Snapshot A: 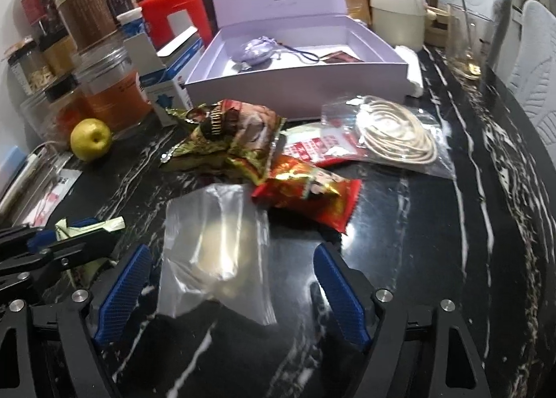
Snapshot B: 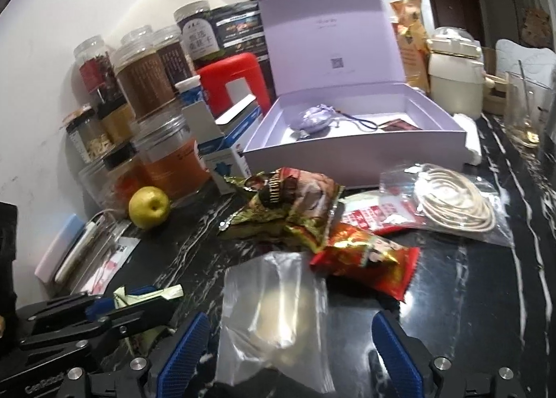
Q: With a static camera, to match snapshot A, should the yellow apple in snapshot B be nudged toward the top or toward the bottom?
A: Toward the top.
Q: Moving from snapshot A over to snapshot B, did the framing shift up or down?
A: Up.
